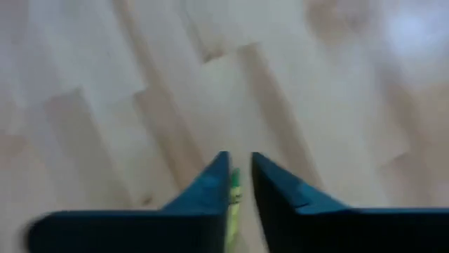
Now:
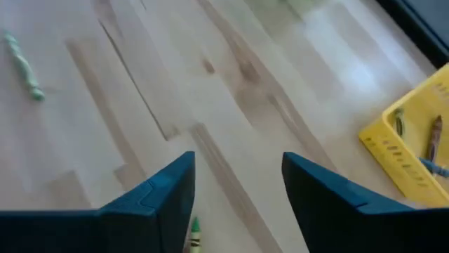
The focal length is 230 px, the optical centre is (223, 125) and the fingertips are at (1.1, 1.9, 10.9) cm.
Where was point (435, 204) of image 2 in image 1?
out of view
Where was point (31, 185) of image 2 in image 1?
[26, 102]
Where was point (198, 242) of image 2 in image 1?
[239, 198]
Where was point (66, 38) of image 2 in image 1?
out of view
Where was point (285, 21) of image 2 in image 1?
out of view
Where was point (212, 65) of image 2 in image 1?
out of view
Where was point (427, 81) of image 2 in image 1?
out of view
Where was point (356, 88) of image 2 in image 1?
out of view
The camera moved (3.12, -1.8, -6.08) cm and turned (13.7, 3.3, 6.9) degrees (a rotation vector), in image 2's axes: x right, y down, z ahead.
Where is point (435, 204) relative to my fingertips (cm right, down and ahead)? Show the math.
In image 1: out of view, so can't triangulate
Depth ≈ 21.3 cm
Right of the camera ≈ 19.9 cm
Down from the camera ≈ 7.4 cm
From the fingertips = (right, down, depth) - fingertips = (19.9, 7.4, 21.3) - (1.1, 1.9, 10.9) = (18.8, 5.5, 10.4) cm
If I closed now, would that point be between the fingertips? no
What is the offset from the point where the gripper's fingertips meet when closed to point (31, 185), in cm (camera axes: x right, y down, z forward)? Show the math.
In image 1: (26, 102)
Lens distortion: small
With the camera's turn undone = (26, 102) rotated by (-13.7, -3.3, -6.9) degrees = (0, 184)
Parallax in x = 0 - 31 = -31 px
Pixels from centre = 0 - 223 = -223 px
Depth = (focal length * move right - pixels from centre * move ahead) / parallax = (230 * 3.12 - (-223) * (-6.08)) / (-31) = (717.6 - 1355.84) / (-31) = -638.24 / (-31) = 20.6 cm
Right of the camera ≈ -17.5 cm
Down from the camera ≈ 5.4 cm
From the fingertips = (right, down, depth) - fingertips = (-17.5, 5.4, 20.6) - (1.1, 1.9, 10.9) = (-18.6, 3.5, 9.7) cm
If I closed now, would that point be between the fingertips? no
